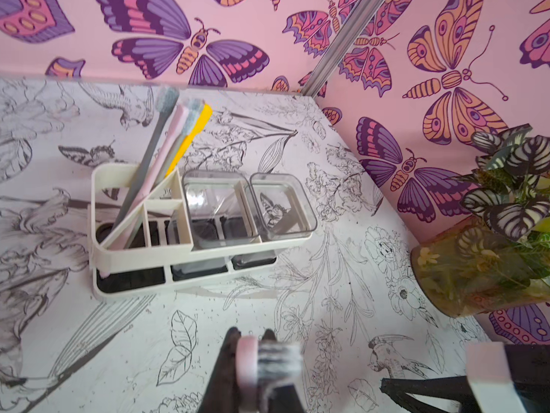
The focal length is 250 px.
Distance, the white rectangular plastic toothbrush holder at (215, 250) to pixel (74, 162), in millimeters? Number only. 225
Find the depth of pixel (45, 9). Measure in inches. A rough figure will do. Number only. 12
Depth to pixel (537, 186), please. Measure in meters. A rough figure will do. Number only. 0.38
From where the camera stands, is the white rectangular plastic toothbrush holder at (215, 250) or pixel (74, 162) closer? white rectangular plastic toothbrush holder at (215, 250)
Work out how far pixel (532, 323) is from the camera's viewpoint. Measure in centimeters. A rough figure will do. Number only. 55
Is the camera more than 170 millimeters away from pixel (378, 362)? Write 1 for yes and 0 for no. 1
